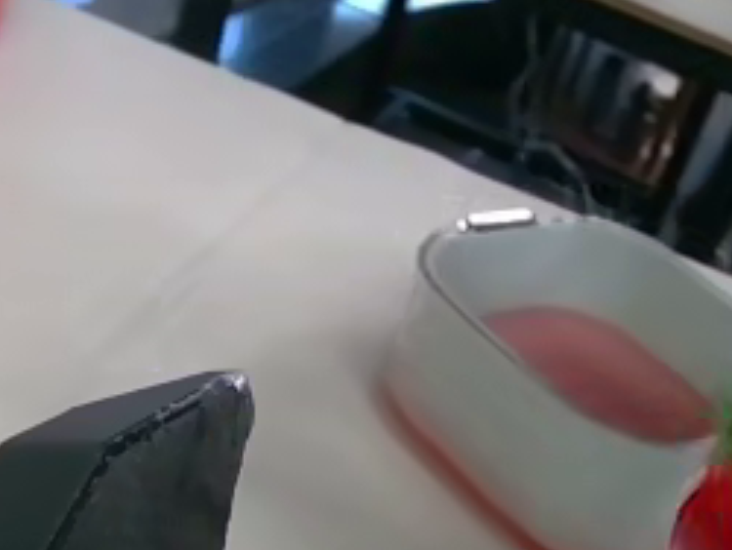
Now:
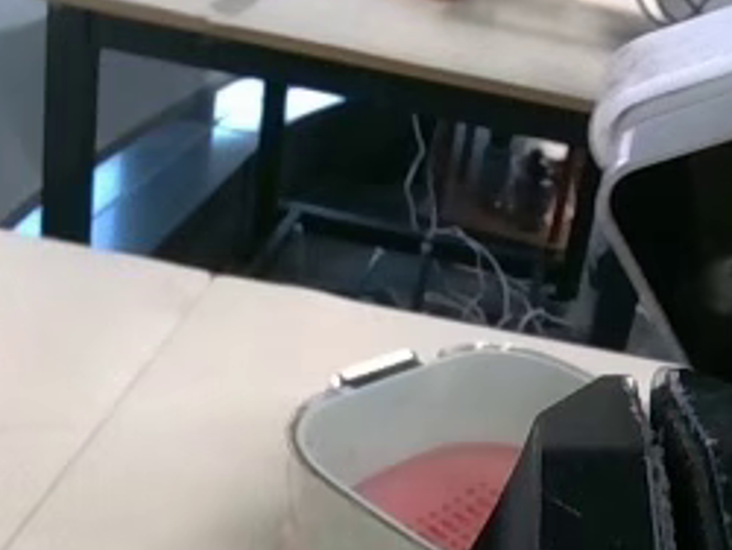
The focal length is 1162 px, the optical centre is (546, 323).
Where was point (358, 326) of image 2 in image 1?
[476, 190]
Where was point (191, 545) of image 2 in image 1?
[308, 345]
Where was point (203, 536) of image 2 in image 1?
[318, 340]
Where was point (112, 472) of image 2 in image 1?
[244, 270]
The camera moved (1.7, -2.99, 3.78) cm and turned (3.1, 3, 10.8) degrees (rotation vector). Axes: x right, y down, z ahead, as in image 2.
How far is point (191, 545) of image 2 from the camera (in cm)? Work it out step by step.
In image 1: (308, 345)
Lens distortion: small
Corrected for the turn = (308, 345) rotated by (-3.1, -3, -10.8) degrees = (258, 459)
Disparity in y = 459 - 545 = -86 px
Pixels from centre = 459 - 323 = 136 px
Depth = (focal length × move down - pixels from centre × move ahead) / disparity = (1162 × (-2.99) - 136 × 3.78) / (-86) = (-3474.38 - 514.08) / (-86) = -3988.46 / (-86) = 46.4 cm
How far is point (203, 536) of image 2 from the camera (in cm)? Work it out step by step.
In image 1: (318, 340)
Lens distortion: small
Corrected for the turn = (318, 340) rotated by (-3.1, -3, -10.8) degrees = (267, 452)
Disparity in y = 452 - 536 = -84 px
Pixels from centre = 452 - 323 = 129 px
Depth = (focal length × move down - pixels from centre × move ahead) / disparity = (1162 × (-2.99) - 129 × 3.78) / (-84) = (-3474.38 - 487.62) / (-84) = -3962 / (-84) = 47.2 cm
